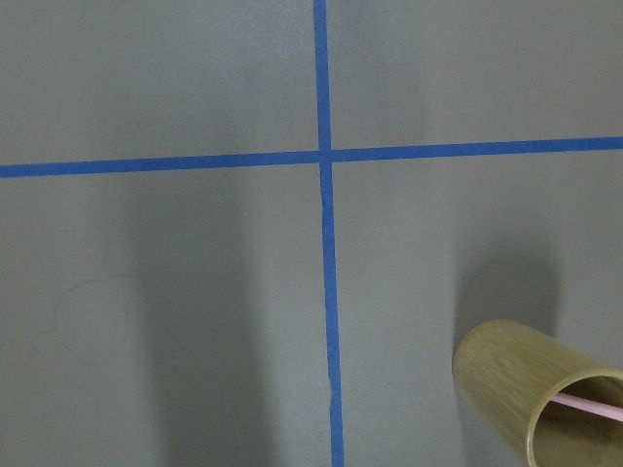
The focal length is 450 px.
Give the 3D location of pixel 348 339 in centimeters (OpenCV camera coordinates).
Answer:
(2.9, 8.7, 36.7)

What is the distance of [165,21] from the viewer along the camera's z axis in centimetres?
35.9

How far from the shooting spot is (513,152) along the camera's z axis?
0.362 m

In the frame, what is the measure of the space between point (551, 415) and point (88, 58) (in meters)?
0.444

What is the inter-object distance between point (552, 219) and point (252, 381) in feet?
0.908

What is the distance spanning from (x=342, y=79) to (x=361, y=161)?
0.220ft

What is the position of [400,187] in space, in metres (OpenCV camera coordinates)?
(0.071, -0.036, 0.363)

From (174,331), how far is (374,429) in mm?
182

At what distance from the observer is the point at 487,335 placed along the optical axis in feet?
1.124

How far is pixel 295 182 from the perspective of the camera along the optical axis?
363 millimetres

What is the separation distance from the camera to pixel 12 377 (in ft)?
1.210

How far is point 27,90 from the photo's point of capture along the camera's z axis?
36.0cm

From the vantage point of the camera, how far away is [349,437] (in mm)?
370

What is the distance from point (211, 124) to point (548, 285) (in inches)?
11.89

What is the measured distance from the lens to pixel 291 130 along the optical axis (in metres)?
0.362

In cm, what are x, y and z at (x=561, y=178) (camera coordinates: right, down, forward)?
(20.0, -4.3, 36.2)

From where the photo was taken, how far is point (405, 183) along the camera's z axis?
363mm

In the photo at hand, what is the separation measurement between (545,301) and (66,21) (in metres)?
0.447
